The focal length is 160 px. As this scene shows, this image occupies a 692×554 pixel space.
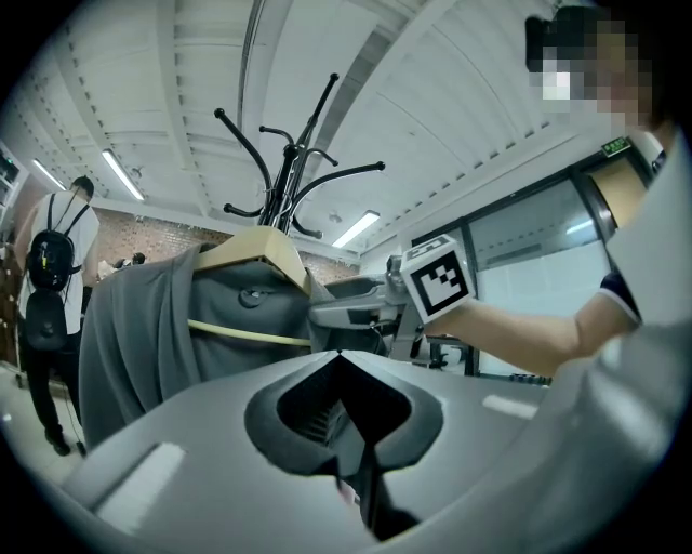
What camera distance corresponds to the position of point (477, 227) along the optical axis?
1826mm

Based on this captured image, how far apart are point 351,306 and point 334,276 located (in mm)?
3323

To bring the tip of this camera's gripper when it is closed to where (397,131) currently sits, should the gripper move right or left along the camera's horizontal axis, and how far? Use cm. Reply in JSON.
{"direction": "right", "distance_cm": 54.6}

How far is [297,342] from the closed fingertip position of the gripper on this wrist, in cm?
8.6

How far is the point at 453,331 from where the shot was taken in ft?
0.53

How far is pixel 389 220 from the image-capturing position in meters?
2.75

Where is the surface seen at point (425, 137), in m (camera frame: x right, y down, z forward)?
(0.855, -1.384, 1.268)

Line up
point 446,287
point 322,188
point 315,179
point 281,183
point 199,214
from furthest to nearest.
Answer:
point 199,214, point 322,188, point 315,179, point 281,183, point 446,287

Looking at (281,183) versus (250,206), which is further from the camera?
(250,206)

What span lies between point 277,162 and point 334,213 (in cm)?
101.5

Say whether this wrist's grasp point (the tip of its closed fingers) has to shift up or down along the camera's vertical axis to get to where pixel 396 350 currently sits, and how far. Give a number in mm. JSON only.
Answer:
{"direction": "down", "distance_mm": 44}

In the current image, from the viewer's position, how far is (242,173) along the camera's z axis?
1885mm

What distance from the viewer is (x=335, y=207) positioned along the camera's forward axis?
2.55 metres

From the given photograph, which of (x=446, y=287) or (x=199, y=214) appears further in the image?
(x=199, y=214)

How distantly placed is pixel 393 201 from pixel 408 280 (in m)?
2.53

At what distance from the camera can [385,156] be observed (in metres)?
1.58

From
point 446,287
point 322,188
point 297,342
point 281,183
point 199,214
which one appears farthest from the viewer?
point 199,214

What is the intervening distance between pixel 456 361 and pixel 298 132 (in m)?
3.11

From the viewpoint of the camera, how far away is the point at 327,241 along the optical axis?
3.14 m

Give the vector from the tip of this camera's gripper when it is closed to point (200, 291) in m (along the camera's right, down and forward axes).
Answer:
(-0.165, -0.033, 0.039)

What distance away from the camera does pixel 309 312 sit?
0.19 meters

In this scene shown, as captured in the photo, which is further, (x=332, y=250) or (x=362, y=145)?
(x=332, y=250)

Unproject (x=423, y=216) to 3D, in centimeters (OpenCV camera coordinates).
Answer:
(121.6, -84.6, 220.8)

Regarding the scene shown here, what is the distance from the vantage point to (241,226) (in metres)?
2.86

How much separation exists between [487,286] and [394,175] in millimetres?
1789

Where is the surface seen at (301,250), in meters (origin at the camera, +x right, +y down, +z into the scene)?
(-0.824, -0.475, 3.260)

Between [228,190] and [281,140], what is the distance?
1703mm
